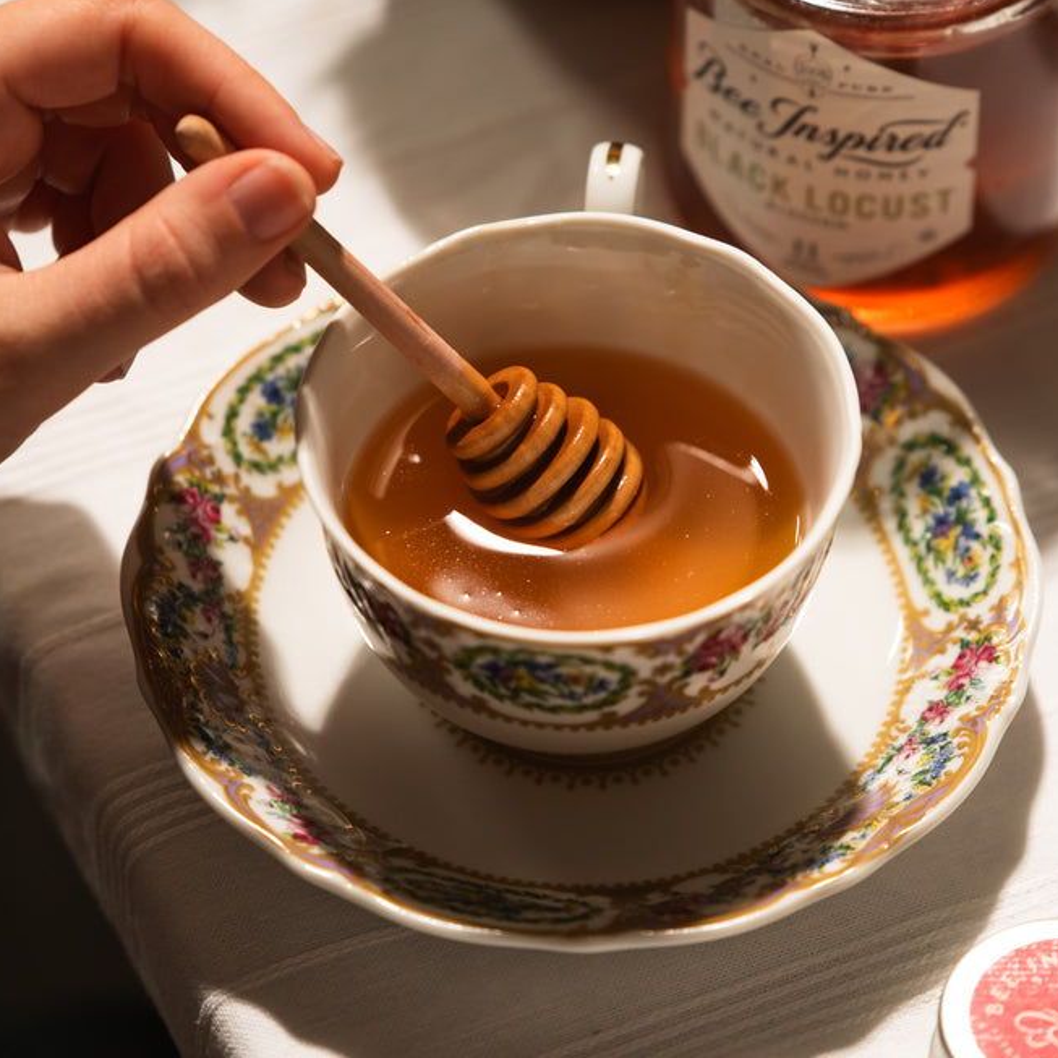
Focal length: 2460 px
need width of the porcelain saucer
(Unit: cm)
13.6 centimeters
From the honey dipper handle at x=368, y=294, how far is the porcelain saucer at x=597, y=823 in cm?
8.8 centimeters
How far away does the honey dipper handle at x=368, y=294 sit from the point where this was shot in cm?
37.0 centimeters
